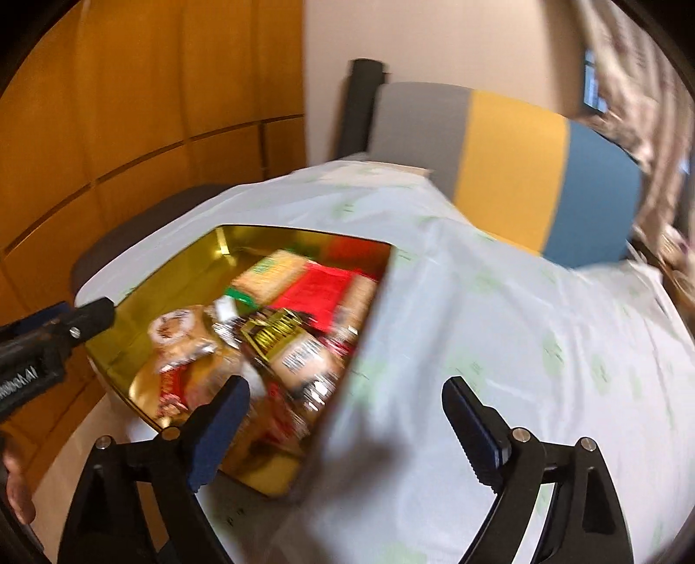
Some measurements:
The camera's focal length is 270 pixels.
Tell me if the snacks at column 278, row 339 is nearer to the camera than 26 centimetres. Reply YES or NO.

YES.

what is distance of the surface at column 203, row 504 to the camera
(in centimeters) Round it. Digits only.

14

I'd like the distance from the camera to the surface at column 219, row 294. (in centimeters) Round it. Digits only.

32

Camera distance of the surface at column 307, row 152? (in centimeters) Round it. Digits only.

137

